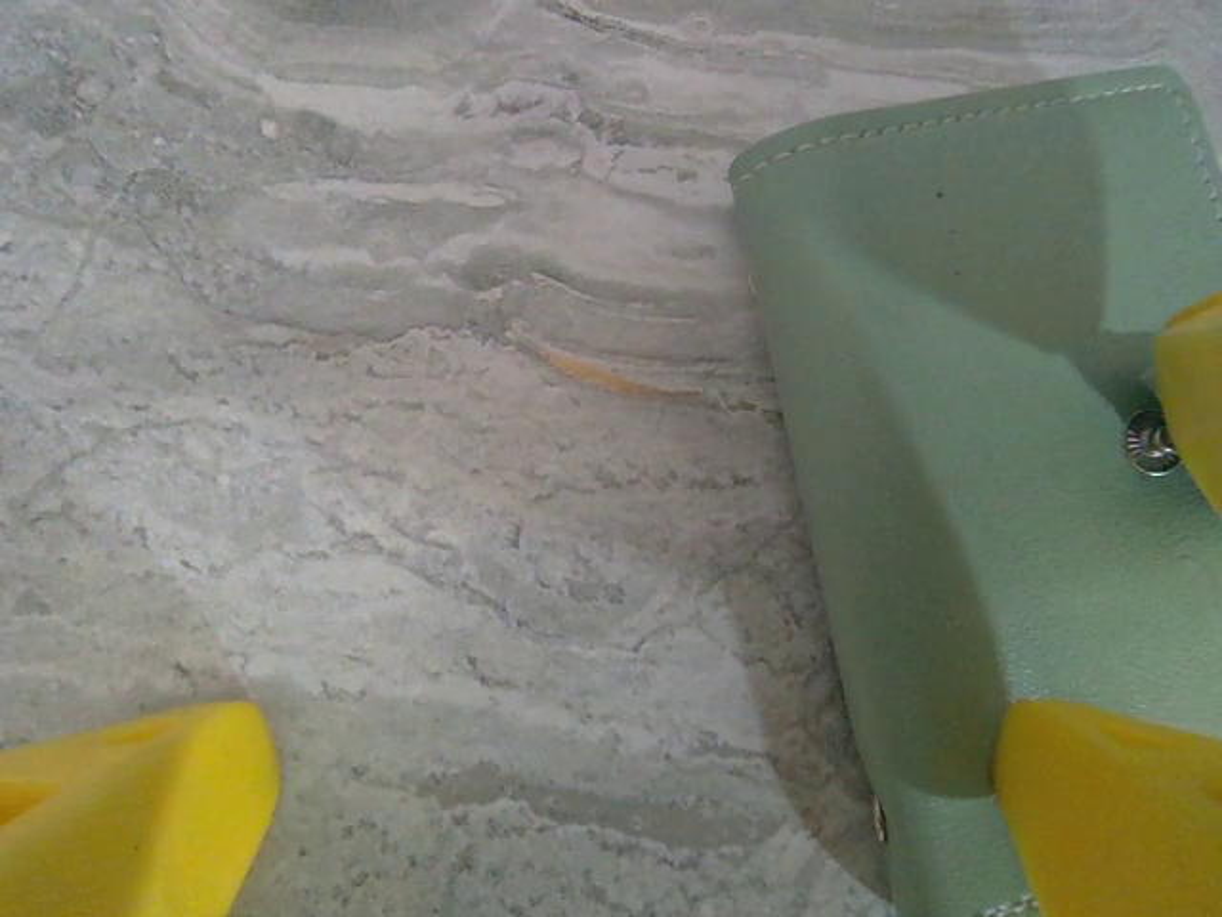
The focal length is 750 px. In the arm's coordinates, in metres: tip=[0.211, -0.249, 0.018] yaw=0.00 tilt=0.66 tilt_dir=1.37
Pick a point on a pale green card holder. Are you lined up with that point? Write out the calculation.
Pale green card holder: at (974, 262)
Spot straight below the gripper: (623, 734)
Error right in the picture: about 0.046 m
Error up in the picture: about 0.063 m
Picture right, in the arm's axes = (cos(yaw), sin(yaw)) = (cos(0.00), sin(0.00)) = (1.000, 0.000)
Picture up, in the arm's axes = (-sin(yaw), cos(yaw)) = (0.000, 1.000)
Move = error right * picture right + error up * picture up = 0.046 * (1.000, 0.000) + 0.063 * (0.000, 1.000) = (0.046, 0.063) m
Goal = tip + move = (0.211, -0.249) + (0.046, 0.063) = (0.257, -0.186) m
Distance to move = sqrt(0.046^2 + 0.063^2) = 0.078 m
Lined up (within 0.02 m)? 0.078 >= 0.02, so no
